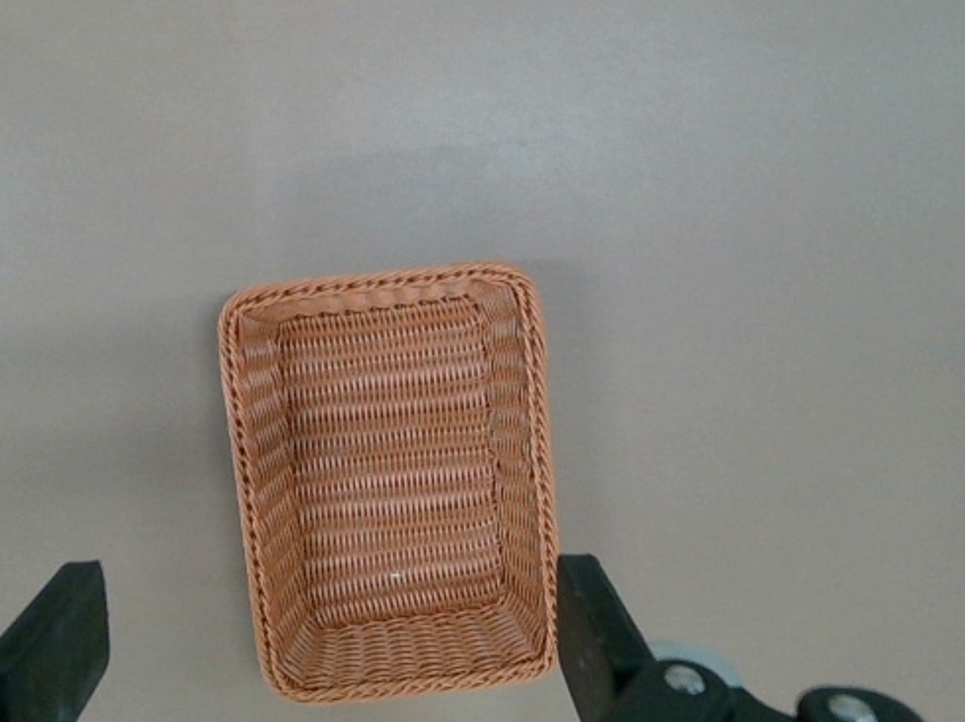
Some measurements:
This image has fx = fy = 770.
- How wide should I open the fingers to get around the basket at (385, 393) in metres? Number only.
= 0.239
